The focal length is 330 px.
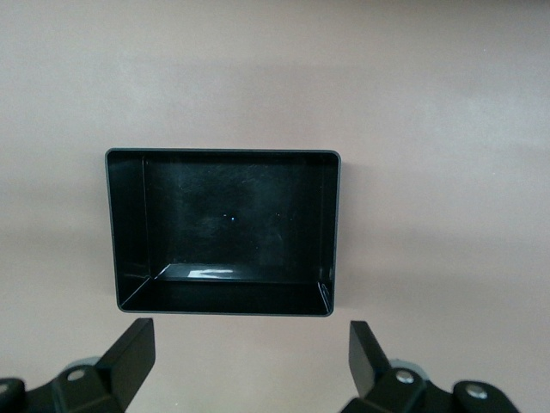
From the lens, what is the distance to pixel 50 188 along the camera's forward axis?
55.9 centimetres

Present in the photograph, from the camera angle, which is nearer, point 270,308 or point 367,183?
point 270,308

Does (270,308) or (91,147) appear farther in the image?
(91,147)

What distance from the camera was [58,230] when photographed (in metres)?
0.57

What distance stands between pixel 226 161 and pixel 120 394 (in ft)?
1.45

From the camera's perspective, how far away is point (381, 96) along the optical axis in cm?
52.0

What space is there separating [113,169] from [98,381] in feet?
1.38

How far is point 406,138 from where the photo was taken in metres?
0.53

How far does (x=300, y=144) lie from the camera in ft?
1.76

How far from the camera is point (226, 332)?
596mm

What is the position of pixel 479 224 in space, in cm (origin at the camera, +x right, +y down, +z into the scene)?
(33.6, 2.7, 54.9)

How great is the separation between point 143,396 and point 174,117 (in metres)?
0.52

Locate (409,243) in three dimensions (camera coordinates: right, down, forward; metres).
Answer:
(0.223, 0.059, 0.558)

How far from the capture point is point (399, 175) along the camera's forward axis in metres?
0.54

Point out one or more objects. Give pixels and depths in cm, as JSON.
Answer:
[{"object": "black box", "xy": [223, 153], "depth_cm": 50.5}]

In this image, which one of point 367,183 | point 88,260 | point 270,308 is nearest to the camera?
point 270,308

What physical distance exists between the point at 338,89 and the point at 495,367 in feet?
1.84

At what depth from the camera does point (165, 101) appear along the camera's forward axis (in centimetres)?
53.0
